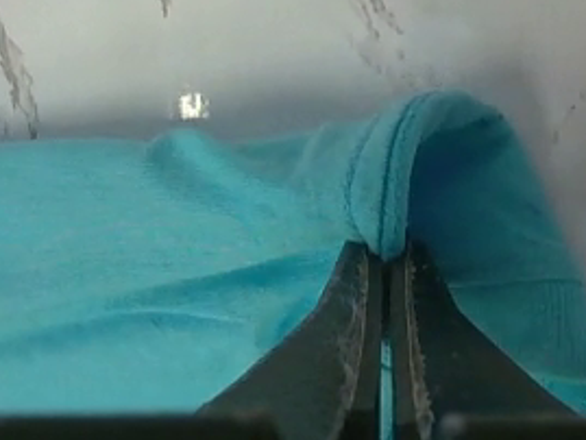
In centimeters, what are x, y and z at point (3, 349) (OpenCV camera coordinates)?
(-7.3, 3.2, 23.1)

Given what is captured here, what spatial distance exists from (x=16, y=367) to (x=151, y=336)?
0.154 ft

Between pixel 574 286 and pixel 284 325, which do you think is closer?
pixel 574 286

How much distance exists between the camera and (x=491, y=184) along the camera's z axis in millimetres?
147

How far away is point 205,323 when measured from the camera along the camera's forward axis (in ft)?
0.639

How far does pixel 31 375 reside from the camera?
0.229 metres

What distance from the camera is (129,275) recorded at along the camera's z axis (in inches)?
7.86

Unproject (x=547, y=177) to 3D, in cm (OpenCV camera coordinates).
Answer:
(4.5, -0.7, 14.8)

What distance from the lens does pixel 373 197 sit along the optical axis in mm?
146

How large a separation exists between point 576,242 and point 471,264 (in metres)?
0.019

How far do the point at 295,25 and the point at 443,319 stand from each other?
0.272 feet

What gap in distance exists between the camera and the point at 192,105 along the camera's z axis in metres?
0.186

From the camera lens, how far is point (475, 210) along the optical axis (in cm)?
14.9

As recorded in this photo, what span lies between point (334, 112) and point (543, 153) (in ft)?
0.141

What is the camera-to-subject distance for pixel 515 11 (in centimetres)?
14.4

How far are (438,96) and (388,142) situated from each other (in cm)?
1.2

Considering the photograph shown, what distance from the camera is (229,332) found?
0.192 metres

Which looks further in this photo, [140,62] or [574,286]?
[140,62]

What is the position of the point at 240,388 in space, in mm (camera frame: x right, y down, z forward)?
(-5, 17, 88)
